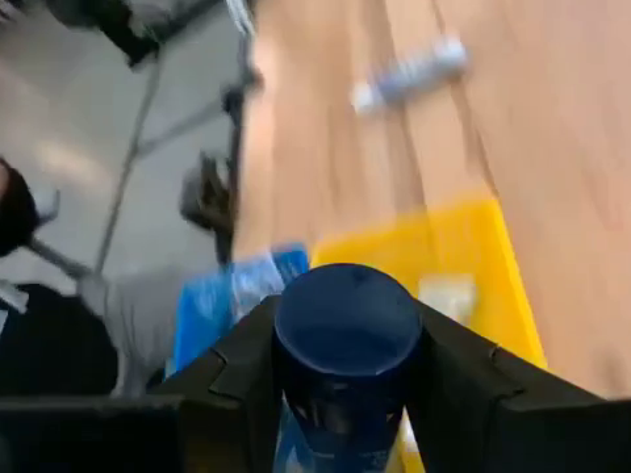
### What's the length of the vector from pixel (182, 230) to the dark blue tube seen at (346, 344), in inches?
74.3 inches

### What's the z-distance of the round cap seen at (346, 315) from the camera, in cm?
8.3 centimeters

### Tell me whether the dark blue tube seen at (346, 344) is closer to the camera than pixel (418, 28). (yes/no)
yes

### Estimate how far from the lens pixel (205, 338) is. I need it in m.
0.317 meters

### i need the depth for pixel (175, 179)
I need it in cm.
208.4 centimeters

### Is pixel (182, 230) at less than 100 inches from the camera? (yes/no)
yes

